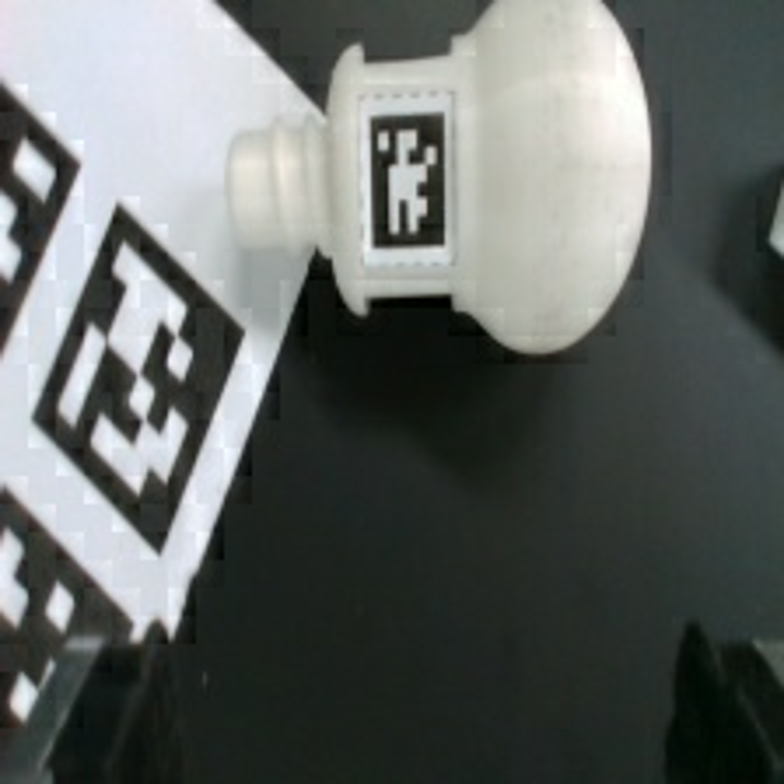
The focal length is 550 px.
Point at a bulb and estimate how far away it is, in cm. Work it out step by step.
Position in the image: (505, 176)
Edge pixels: (229, 176), (649, 176)
Apparent size = 649 - 229 = 420 px
Physical size ≈ 11.6 cm
Depth = focal length · physical size / apparent size = 550 · 11.6 / 420 = 15.2 cm
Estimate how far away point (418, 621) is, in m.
0.182
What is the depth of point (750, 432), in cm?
19.8
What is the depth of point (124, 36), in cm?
18.8
